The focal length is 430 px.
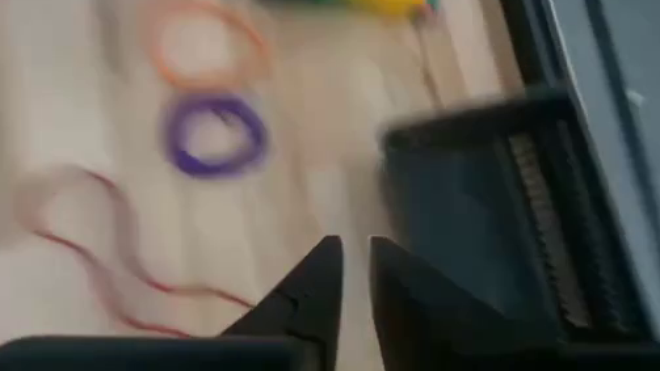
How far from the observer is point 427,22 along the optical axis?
265mm

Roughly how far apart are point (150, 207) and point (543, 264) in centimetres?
23.0

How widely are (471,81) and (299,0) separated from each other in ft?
0.384

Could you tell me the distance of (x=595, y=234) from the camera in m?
0.228

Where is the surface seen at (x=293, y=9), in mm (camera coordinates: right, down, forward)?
(-22, -103, 246)

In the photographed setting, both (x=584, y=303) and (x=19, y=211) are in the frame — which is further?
(x=584, y=303)

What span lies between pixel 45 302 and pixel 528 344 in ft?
0.724

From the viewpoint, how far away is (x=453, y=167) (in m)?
0.256

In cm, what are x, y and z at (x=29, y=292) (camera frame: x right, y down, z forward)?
(-14.4, 5.2, 20.0)

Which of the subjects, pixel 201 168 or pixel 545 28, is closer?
pixel 201 168

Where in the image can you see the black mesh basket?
(503, 224)

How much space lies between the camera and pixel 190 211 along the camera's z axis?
0.724 feet

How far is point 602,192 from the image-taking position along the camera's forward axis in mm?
217

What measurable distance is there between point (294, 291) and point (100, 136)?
0.610 ft

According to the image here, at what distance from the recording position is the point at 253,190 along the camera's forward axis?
22.9 cm

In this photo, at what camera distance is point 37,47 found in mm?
213

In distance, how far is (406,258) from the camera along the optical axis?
90 mm

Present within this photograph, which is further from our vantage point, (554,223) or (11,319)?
(554,223)
